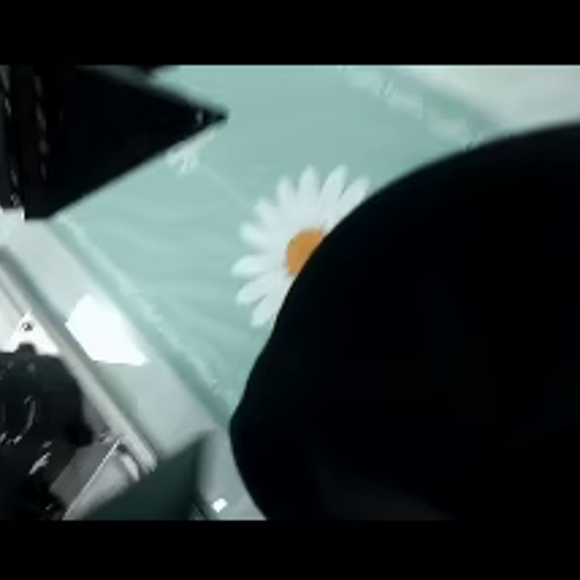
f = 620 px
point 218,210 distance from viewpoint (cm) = 43.8
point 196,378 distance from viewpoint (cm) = 42.5
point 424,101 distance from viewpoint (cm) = 37.6
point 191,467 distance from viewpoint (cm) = 15.7
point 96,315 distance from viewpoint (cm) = 48.0
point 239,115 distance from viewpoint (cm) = 44.2
